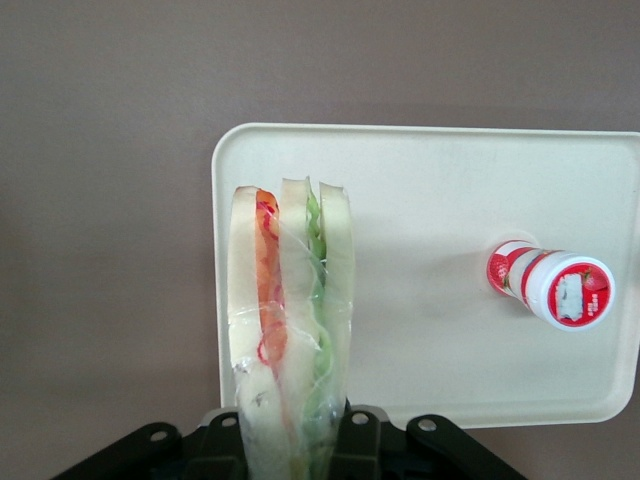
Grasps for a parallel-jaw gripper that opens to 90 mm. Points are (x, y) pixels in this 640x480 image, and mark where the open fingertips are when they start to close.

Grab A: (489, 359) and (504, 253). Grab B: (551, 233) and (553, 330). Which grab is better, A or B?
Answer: B

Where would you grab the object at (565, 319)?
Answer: [[529, 330], [572, 237]]

